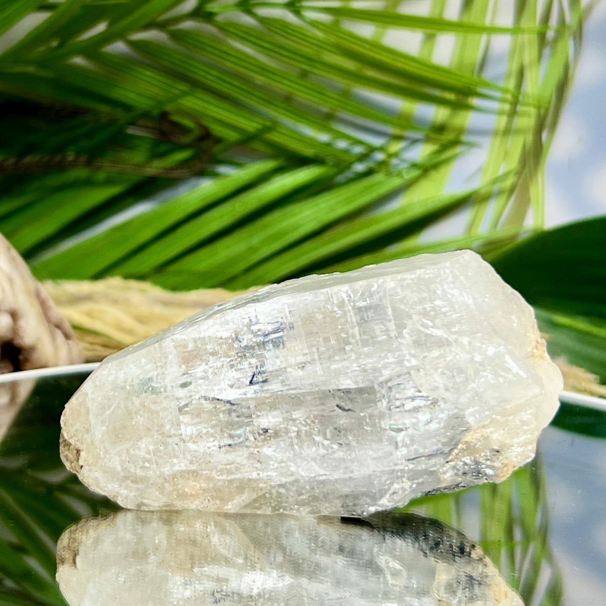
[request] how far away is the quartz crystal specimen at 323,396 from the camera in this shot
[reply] about 16.5 centimeters
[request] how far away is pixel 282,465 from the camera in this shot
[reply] about 16.7 centimeters
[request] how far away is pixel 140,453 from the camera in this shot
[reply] about 16.7 centimeters
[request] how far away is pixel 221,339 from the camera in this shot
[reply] about 16.9 centimeters
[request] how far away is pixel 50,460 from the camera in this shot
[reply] about 18.3 centimeters
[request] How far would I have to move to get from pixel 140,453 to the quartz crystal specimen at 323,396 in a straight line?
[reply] about 3.2 centimeters
